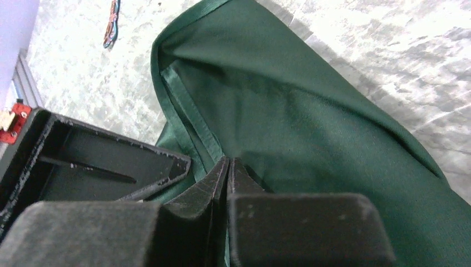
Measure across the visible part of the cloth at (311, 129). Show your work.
Real span ~ 18.3 cm
Opposite edges: (154, 86), (435, 163)
Span in the image = sqrt((435 - 154)**2 + (163 - 86)**2) = 291 px
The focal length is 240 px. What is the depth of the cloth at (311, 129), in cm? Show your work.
Depth = focal length * real span / span in the image = 240 * 18.3 / 291 = 15.1 cm
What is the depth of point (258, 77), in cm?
15.4
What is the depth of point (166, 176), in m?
0.149
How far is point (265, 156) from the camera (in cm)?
15.0
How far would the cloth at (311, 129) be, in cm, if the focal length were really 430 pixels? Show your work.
Depth = focal length * real span / span in the image = 430 * 18.3 / 291 = 27.0 cm
